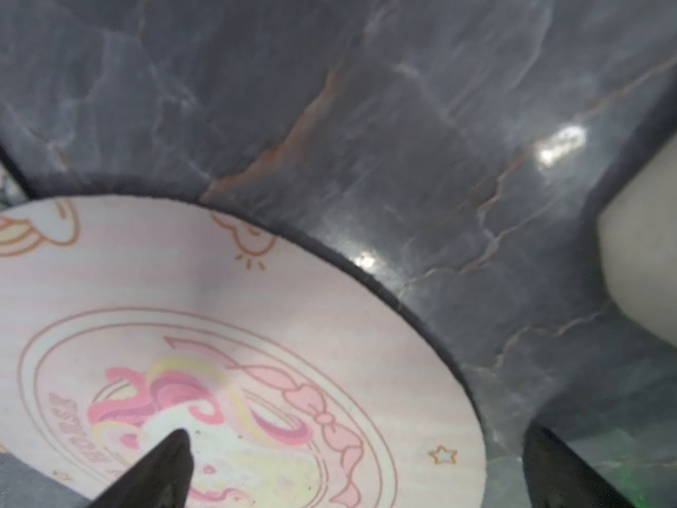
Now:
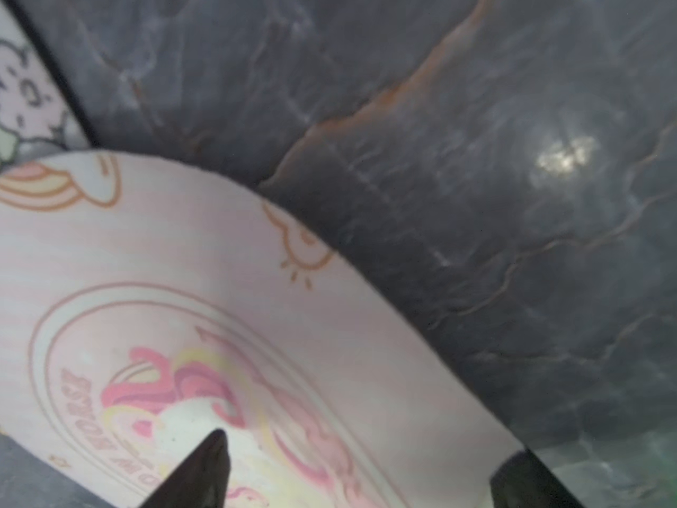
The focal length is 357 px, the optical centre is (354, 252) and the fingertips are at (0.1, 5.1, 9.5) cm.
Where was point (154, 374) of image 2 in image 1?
[131, 390]
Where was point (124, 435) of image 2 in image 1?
[115, 448]
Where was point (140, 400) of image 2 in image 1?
[122, 415]
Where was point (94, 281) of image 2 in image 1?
[66, 312]
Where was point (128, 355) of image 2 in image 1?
[105, 376]
